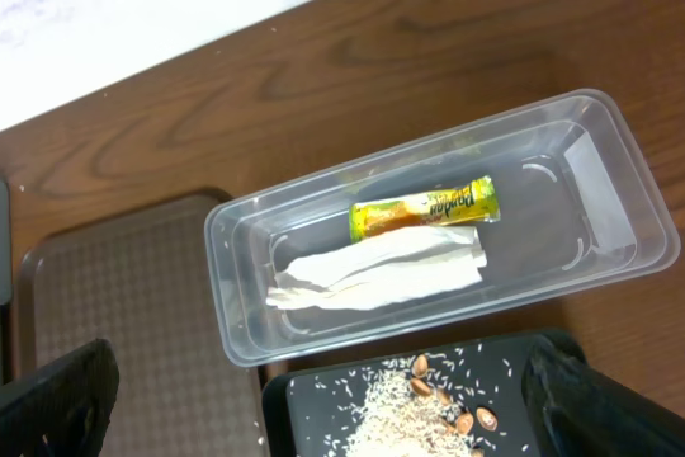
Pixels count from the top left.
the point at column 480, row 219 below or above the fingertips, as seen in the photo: above
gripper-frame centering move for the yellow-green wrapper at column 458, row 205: right by 4.9 inches and down by 2.5 inches
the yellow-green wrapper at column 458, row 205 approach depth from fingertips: 10.6 inches
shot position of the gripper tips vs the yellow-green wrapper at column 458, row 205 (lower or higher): lower
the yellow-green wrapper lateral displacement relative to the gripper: right by 4.9 inches
